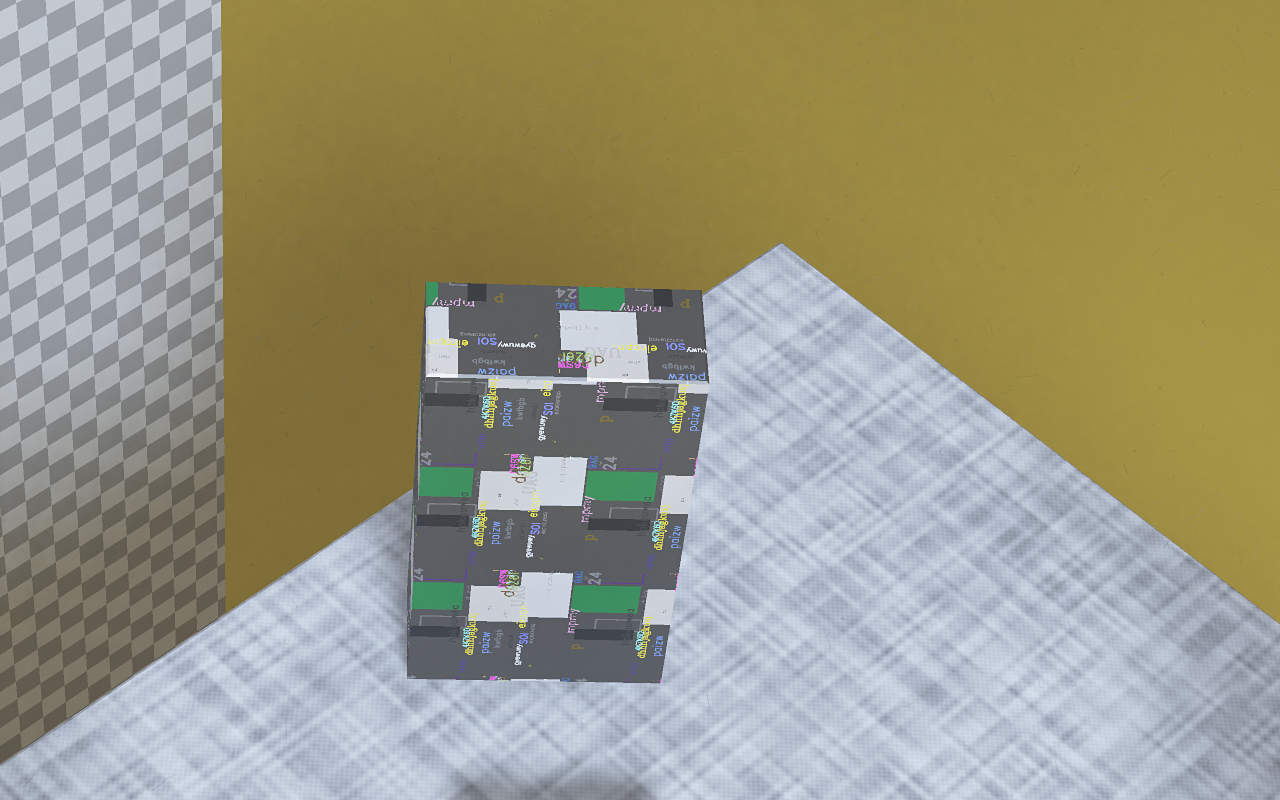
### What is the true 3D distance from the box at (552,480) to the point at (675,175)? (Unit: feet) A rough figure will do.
around 5 ft

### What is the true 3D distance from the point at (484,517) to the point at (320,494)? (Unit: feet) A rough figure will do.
around 4 ft

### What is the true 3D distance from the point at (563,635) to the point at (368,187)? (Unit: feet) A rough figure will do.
around 4 ft

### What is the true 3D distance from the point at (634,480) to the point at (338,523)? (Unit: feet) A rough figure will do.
around 4 ft

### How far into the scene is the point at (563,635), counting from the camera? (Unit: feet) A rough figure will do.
around 4 ft

